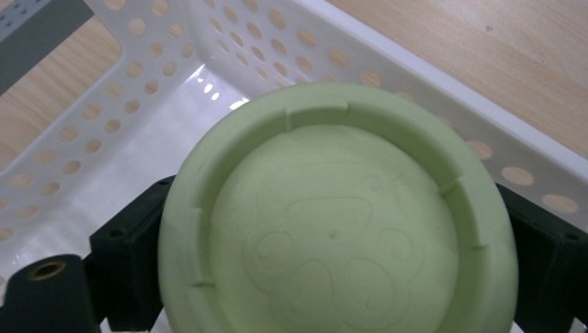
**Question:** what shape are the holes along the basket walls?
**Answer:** They're round to oval.

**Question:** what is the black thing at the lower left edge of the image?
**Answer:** It looks like part of the gripper, probably one of its fingers.

**Question:** What depth does the camera see the pale green round plastic bowl at (340, 222) at? Use inches.
**Answer:** 3 inches

**Question:** Say the depth of the white perforated plastic basket at (172, 89). Use inches.
**Answer:** 7 inches

**Question:** Distance from the surface at (445, 290) to the pale green round plastic bowl at (340, 222)? Use inches.
**Answer:** 1 inch

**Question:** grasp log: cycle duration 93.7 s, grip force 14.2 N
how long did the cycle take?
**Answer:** The cycle took 93.7 s.

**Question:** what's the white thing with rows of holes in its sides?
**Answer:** It's a white plastic basket.

